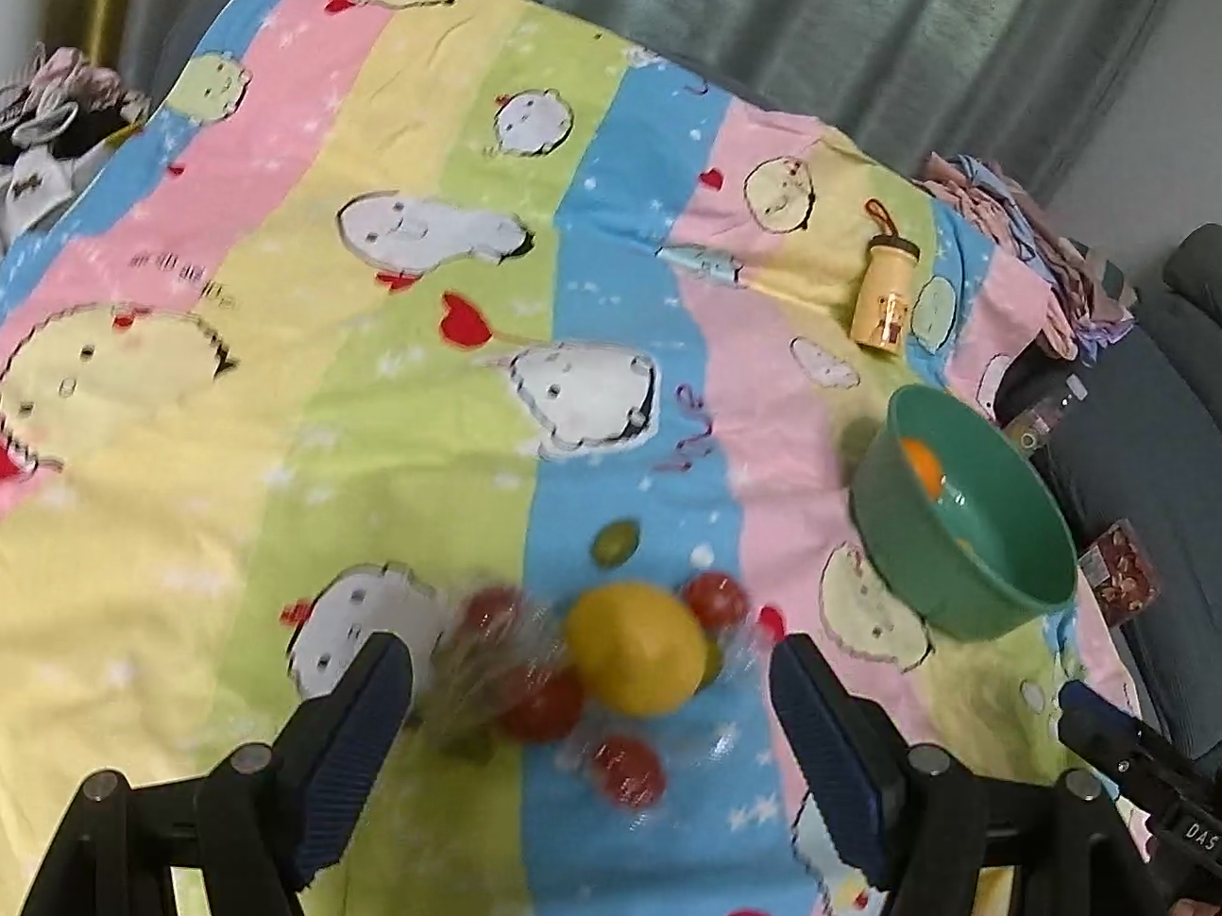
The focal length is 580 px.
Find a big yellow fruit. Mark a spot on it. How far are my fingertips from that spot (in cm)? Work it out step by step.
Where the fingertips would meet: pixel (597, 642), depth ~ 13.1 cm
Big yellow fruit: pixel (639, 647), depth ~ 21.0 cm
Ahead = object depth - fingertip depth = 21.0 - 13.1 = 7.9 cm
Right of the fingertips ~ 1.6 cm
Down from the fingertips ~ 2.3 cm
Total distance = sqrt(ahead**2 + right**2 + down**2) = sqrt(7.9**2 + 1.6**2 + 2.3**2) = 8.4 cm
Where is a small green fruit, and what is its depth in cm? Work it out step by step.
Location: (616, 540)
Opposite edges: (595, 564), (636, 522)
Span in the image = sqrt((636 - 595)**2 + (564 - 522)**2) = 59 px
Physical span ~ 3.0 cm
Distance = focal length * physical span / span in the image = 580 * 3.0 / 59 = 29.5 cm
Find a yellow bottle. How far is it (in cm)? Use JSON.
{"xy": [885, 295], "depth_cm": 58.1}
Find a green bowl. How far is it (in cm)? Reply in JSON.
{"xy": [926, 564], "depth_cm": 31.9}
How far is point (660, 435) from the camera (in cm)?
36.7
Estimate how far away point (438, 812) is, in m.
0.177
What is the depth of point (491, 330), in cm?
36.9
